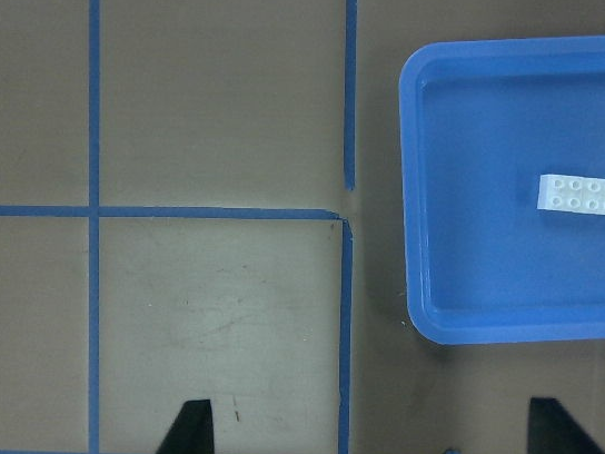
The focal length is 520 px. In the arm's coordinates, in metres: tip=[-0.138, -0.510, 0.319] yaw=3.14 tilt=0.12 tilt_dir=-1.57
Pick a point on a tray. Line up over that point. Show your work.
Tray: at (499, 114)
Spot straight below the gripper: (349, 280)
Error right in the picture ≈ 0.142 m
Error up in the picture ≈ 0.153 m
Picture right, in the arm's axes = (cos(yaw), sin(yaw)) = (cos(3.14), sin(3.14)) = (-1.000, 0.002)
Picture up, in the arm's axes = (-sin(yaw), cos(yaw)) = (-0.002, -1.000)
Move = error right * picture right + error up * picture up = 0.142 * (-1.000, 0.002) + 0.153 * (-0.002, -1.000) = (-0.142, -0.153) m
Goal = tip + move = (-0.138, -0.510) + (-0.142, -0.153) = (-0.280, -0.663) m
Length of the move = sqrt((-0.142)^2 + (-0.153)^2) = 0.209 m
Lined up already (within 0.02 m)? 0.209 >= 0.02, so no
